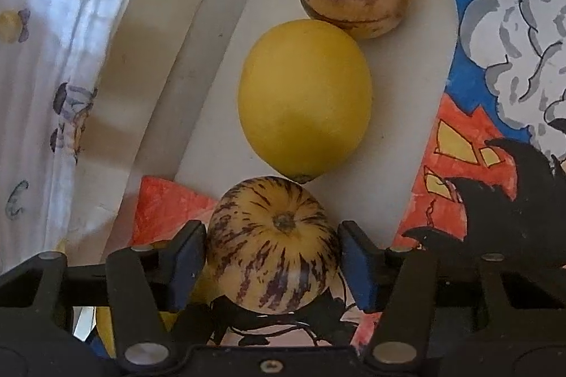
### Which would the camera see as farther away: the pale fruit @ (306, 76) or the striped fruit @ (271, 236)?
The pale fruit.

### How much jaw opening does the pale fruit @ (306, 76) require? Roughly is fine.
About 0.05 m.

### the striped fruit @ (271, 236) how wide
Roughly is fine.
About 0.04 m.

